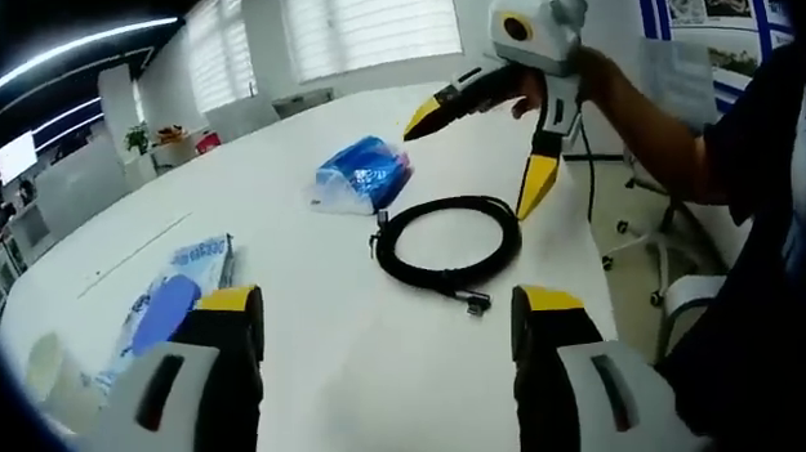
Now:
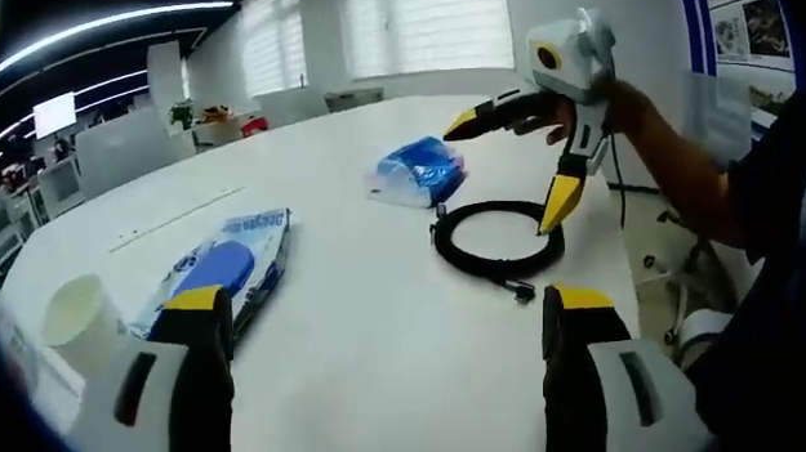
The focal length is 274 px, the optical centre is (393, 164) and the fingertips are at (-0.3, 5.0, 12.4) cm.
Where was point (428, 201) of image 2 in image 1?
[370, 208]
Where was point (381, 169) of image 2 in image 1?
[319, 178]
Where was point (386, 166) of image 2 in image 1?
[323, 175]
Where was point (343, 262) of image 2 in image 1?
[285, 285]
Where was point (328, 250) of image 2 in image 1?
[270, 274]
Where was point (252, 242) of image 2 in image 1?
[198, 273]
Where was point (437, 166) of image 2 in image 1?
[378, 168]
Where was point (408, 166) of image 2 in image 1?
[344, 173]
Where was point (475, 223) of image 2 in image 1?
[420, 226]
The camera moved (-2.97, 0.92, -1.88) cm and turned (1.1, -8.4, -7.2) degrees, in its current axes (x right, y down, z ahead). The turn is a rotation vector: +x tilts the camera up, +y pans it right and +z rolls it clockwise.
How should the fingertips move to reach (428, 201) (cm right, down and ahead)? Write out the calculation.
Same point in image 1: (370, 208)
Lens distortion: too large to triangulate
Estimated depth ≈ 31.4 cm
Right of the camera = (x - centre x) · depth / focal length = (428 - 393) · 31.4 / 274 = 4.0 cm
Down from the camera = (y - centre y) · depth / focal length = (201 - 164) · 31.4 / 274 = 4.2 cm
Offset = (right, down, depth) - fingertips = (4.0, 4.2, 31.4) - (-0.3, 5.0, 12.4) = (4.3, -0.8, 19.0) cm
Between the fingers? no
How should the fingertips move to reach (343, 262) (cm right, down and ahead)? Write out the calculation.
Same point in image 1: (285, 285)
Lens distortion: too large to triangulate
Estimated depth ≈ 23.5 cm
Right of the camera ≈ -4.5 cm
Down from the camera ≈ 8.9 cm
Offset = (right, down, depth) - fingertips = (-4.5, 8.9, 23.5) - (-0.3, 5.0, 12.4) = (-4.2, 3.9, 11.1) cm
Between the fingers? no
